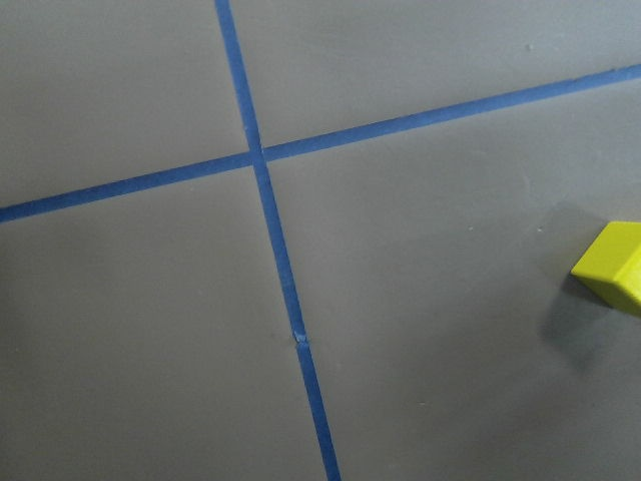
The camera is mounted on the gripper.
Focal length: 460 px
Along the viewing direction, how far away is the surface at (441, 97)?
A: 0.344 metres
B: 0.236 metres
C: 0.500 metres
-> A
what is distance of the surface at (616, 288) to the camera
A: 0.734 metres
B: 0.487 metres
C: 0.323 metres
-> C
Find the depth of the surface at (360, 324).
A: 0.537 metres
B: 0.349 metres
C: 0.827 metres
-> B
How far off is the surface at (40, 259) from whoever took this picture?
A: 0.651 metres
B: 0.326 metres
-> B
distance camera the surface at (16, 349)
A: 0.543 metres
B: 0.328 metres
-> B
